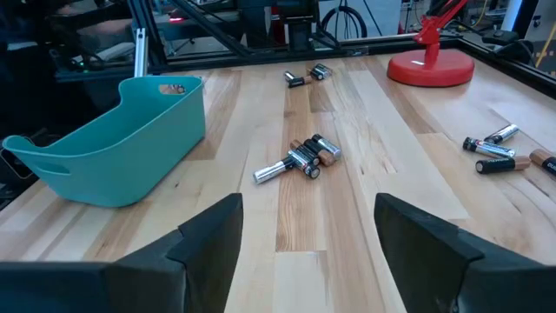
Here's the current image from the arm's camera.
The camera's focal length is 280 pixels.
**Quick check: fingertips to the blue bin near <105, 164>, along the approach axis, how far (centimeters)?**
14.6 cm

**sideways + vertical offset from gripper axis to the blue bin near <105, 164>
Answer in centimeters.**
left by 17.6 cm / down by 4.0 cm

